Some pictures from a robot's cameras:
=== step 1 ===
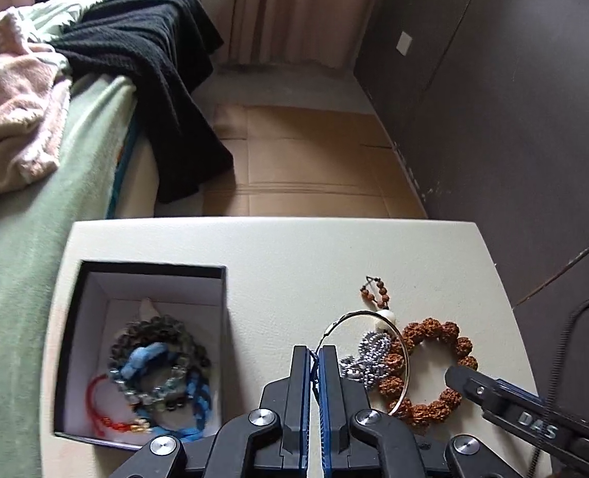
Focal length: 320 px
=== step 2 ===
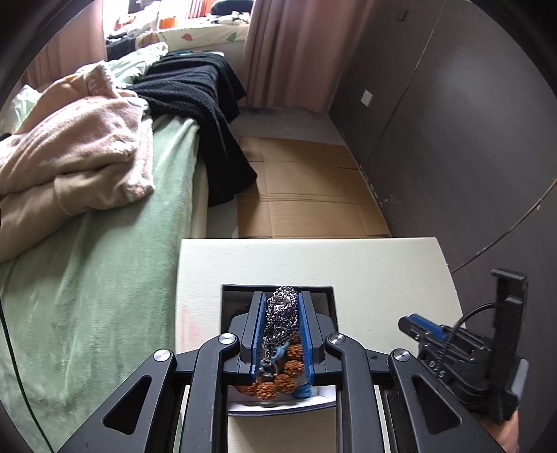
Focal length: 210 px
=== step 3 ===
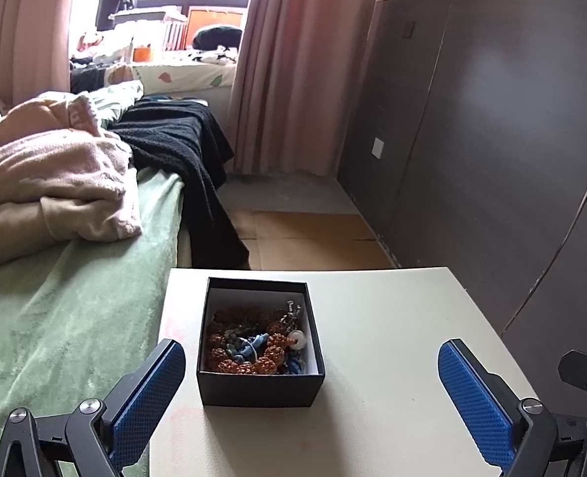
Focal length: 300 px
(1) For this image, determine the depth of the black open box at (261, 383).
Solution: Approx. 22.0 centimetres
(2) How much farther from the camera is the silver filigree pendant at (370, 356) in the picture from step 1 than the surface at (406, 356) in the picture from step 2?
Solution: 16.2 centimetres
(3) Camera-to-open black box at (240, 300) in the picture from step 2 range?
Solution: Approx. 19.4 centimetres
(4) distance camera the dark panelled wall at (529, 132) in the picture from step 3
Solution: Approx. 57.9 centimetres
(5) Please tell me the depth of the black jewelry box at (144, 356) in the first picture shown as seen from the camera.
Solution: Approx. 16.9 centimetres
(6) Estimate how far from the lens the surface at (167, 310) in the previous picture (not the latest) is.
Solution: Approx. 22.0 centimetres
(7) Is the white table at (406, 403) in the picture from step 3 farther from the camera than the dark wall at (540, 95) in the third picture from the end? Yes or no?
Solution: No
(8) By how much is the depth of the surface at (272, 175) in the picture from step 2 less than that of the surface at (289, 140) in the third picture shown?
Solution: 64.1 centimetres
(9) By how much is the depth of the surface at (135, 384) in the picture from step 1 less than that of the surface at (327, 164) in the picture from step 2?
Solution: 93.7 centimetres
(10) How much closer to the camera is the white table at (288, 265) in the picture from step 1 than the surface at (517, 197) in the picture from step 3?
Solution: 36.8 centimetres
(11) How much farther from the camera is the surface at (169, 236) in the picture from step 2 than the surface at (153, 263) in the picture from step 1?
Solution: 7.8 centimetres
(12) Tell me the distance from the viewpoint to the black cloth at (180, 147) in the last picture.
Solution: Approx. 70.1 centimetres
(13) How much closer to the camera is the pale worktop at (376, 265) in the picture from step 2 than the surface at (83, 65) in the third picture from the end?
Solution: 12.0 centimetres
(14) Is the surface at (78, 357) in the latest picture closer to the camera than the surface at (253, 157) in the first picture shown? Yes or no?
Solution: Yes
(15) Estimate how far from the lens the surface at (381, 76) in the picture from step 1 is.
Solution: Approx. 122.8 centimetres
